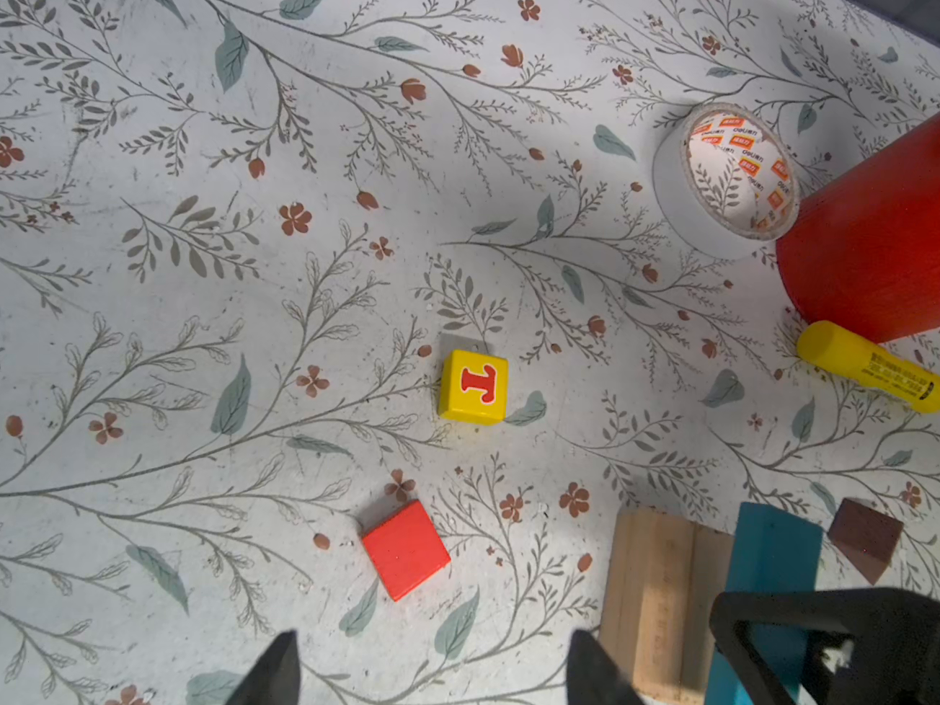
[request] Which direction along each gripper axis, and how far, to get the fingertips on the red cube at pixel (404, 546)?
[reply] Left by 1.0 cm, down by 6.8 cm, forward by 10.0 cm
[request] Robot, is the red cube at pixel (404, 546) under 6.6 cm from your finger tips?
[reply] Nope
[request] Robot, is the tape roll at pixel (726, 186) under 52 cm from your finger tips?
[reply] Yep
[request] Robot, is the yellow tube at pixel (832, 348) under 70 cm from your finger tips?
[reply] Yep
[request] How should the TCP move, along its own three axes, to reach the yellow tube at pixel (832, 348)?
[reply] Right by 24.6 cm, down by 2.7 cm, forward by 20.8 cm
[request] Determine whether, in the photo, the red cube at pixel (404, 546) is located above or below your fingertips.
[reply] Above
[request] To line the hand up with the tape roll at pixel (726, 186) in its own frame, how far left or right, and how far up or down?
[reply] Right by 20.6 cm, up by 5.1 cm
